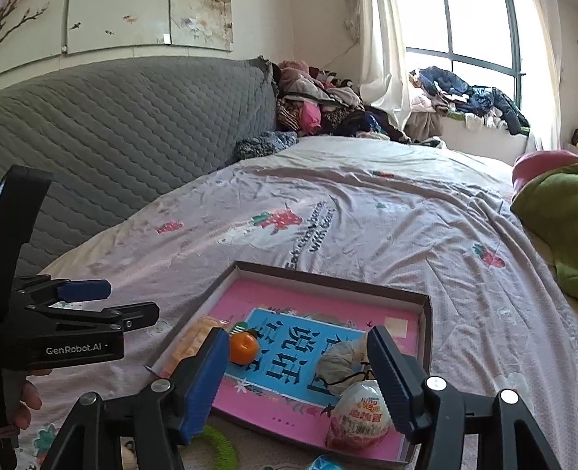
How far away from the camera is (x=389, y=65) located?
6.188 feet

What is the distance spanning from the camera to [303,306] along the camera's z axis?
365 mm

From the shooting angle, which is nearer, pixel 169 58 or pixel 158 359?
pixel 158 359

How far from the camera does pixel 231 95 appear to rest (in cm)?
126.2

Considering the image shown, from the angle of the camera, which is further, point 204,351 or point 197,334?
point 197,334

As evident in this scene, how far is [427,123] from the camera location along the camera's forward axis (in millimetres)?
2139

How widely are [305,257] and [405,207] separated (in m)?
0.300

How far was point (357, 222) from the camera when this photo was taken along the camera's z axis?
55.4 centimetres

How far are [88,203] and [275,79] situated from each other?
5.018 ft

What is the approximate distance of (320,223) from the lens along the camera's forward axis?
55.8 cm

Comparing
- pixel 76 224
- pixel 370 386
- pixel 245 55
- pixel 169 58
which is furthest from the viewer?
pixel 245 55

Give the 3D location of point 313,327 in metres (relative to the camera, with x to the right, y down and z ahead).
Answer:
(0.032, 0.119, 0.329)

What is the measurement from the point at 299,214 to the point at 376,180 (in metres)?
0.299

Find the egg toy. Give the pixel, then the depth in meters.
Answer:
(359,415), 0.170 meters

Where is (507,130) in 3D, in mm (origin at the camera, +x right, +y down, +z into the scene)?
(2099, -1102, 1815)

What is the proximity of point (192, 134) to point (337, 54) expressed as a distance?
1909 millimetres

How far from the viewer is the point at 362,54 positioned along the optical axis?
1947 mm

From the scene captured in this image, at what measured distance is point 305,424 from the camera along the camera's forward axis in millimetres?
214

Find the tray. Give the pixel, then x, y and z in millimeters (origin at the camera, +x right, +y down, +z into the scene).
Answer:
[332,283], at (61, 69, 372)
